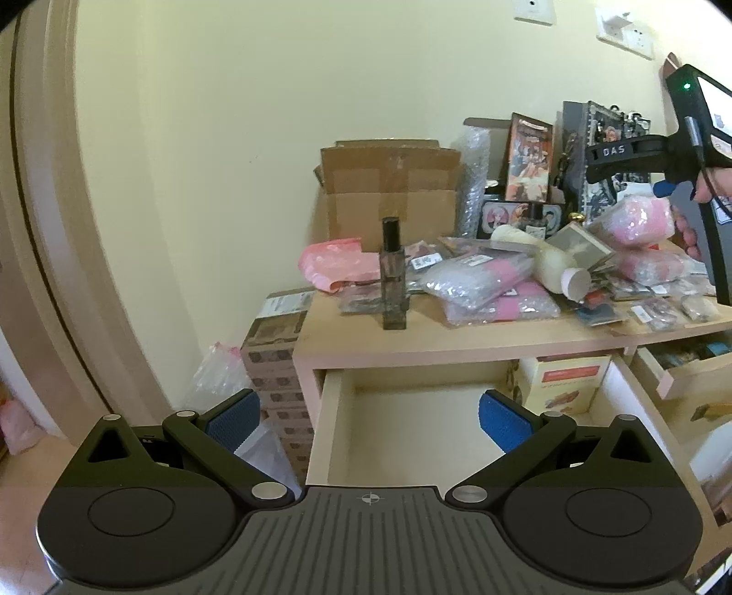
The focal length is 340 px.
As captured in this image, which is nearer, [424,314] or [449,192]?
[424,314]

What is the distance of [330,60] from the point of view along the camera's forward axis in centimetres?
48.7

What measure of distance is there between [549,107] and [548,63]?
3.80 inches

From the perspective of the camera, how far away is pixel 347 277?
0.43 metres

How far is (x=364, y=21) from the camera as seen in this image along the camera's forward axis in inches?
17.45

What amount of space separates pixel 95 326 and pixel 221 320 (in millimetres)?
332

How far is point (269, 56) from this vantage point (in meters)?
0.48

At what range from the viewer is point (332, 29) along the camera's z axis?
0.45m

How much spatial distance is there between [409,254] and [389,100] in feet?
1.03

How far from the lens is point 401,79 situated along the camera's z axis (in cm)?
50.4

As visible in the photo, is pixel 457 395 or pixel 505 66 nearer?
pixel 457 395

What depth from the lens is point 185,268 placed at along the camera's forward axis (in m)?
0.70

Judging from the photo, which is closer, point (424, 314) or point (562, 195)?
point (424, 314)

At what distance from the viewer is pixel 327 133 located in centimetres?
56.1

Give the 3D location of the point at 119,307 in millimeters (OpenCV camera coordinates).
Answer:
(-467, -14, 511)

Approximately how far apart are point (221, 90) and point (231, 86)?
0.077ft

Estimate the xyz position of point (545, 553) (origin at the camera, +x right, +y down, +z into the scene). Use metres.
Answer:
(0.029, 0.039, 0.040)

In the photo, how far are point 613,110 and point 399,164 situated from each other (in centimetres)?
44.2

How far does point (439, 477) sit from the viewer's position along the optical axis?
327 millimetres

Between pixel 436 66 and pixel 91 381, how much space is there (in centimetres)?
92.7

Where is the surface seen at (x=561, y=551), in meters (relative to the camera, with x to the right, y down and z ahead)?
(0.032, 0.039, 0.039)
